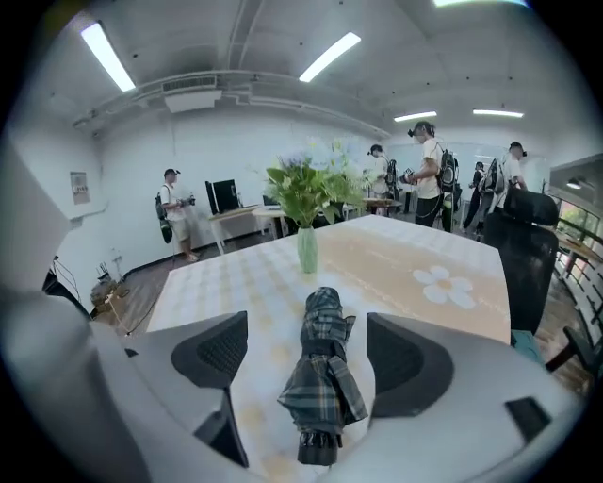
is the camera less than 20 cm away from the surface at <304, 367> yes
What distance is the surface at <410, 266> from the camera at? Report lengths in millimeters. 383 mm
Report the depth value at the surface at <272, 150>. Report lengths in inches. 123.3 in
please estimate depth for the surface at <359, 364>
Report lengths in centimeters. 17.5 cm
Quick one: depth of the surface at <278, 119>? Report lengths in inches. 113.9 in
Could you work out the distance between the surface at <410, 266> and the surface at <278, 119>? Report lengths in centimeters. 417.6 cm
